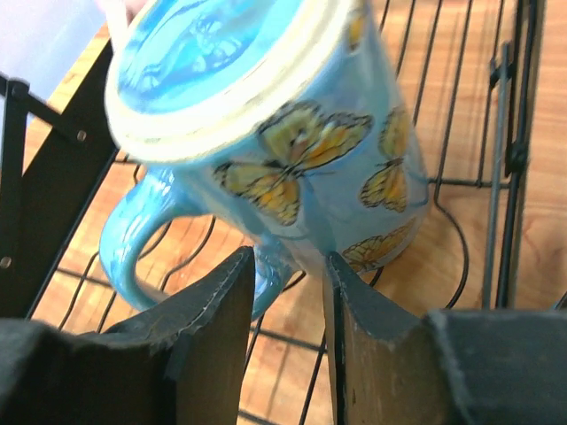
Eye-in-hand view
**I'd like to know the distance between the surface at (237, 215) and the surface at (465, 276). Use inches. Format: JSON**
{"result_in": 4.7}

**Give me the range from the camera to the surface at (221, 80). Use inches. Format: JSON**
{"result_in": 4.0}

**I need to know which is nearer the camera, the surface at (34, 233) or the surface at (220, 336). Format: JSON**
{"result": "surface at (220, 336)"}

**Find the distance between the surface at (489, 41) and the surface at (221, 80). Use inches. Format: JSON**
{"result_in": 8.2}

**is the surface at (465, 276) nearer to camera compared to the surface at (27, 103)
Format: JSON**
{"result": true}

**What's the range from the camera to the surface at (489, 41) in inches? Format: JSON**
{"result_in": 9.1}

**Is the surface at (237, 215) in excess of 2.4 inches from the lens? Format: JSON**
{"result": true}

